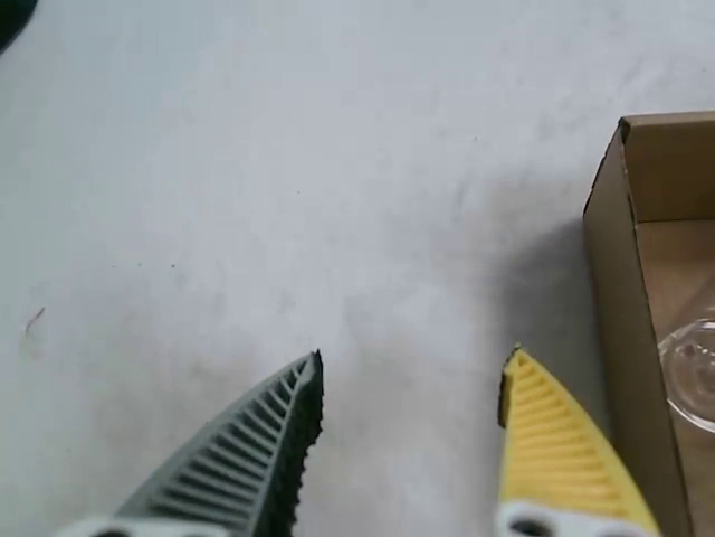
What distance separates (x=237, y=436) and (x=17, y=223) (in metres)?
0.21

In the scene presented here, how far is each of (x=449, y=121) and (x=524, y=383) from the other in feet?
0.50

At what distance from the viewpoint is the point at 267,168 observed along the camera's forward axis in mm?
239

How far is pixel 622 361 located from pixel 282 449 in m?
0.11

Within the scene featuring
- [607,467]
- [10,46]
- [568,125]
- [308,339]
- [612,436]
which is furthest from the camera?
[10,46]

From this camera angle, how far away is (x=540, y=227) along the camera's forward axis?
203mm

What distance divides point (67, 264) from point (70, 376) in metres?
0.06

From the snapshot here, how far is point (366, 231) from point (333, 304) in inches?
1.43

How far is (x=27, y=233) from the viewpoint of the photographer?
24.1 cm

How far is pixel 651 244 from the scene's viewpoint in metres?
0.19

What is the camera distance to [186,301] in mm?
210

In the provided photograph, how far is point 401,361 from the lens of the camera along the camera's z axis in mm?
185

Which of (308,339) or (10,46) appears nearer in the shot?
(308,339)

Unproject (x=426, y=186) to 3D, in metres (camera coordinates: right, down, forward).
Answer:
(0.030, -0.036, 0.221)

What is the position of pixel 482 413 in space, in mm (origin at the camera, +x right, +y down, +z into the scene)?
(42, 49, 173)

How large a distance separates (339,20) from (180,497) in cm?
26.9

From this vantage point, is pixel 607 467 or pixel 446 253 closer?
pixel 607 467

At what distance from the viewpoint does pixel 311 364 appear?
11.8 centimetres

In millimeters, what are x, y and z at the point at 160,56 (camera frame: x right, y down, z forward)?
(-114, -122, 292)

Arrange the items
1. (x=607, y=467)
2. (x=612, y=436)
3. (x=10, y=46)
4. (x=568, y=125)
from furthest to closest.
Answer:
(x=10, y=46) → (x=568, y=125) → (x=612, y=436) → (x=607, y=467)

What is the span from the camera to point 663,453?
0.400 feet

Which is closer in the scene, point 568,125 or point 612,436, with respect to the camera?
point 612,436

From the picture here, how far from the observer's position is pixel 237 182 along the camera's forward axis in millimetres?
237
